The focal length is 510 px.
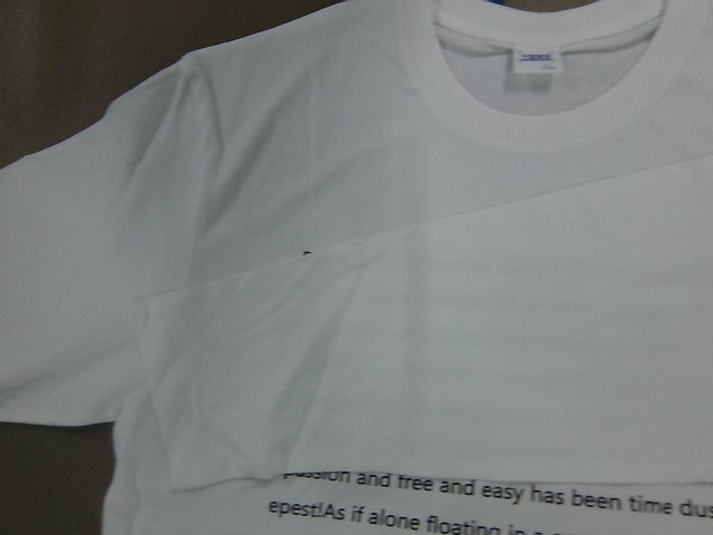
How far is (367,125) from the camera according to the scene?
35.0 centimetres

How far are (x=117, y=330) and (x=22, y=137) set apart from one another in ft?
0.541

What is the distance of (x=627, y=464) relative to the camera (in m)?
0.300

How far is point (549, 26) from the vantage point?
1.127 feet

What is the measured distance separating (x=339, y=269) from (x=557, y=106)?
0.584 feet

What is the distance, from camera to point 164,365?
1.127 ft

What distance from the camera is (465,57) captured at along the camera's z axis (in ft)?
1.141

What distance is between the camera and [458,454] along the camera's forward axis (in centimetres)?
31.0

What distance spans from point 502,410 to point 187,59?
1.059 ft

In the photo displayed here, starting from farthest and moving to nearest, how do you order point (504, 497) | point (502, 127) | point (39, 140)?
1. point (39, 140)
2. point (502, 127)
3. point (504, 497)

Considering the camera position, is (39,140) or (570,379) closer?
(570,379)

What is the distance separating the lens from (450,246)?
0.331m

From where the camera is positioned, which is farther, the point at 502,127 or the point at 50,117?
the point at 50,117

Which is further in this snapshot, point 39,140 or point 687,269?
point 39,140

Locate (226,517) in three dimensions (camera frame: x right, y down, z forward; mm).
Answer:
(-83, 159, 324)

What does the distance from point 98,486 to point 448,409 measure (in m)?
0.235

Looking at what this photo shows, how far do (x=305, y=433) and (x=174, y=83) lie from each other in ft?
0.857

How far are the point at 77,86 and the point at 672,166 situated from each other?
0.415 m

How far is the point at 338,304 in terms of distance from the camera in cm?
33.4

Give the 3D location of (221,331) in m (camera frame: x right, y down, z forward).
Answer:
(-0.091, 0.044, 0.342)

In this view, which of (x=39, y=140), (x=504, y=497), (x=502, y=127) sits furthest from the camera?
(x=39, y=140)

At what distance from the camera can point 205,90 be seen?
36.8 cm

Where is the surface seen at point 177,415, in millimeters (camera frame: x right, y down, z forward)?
(-118, 98, 338)
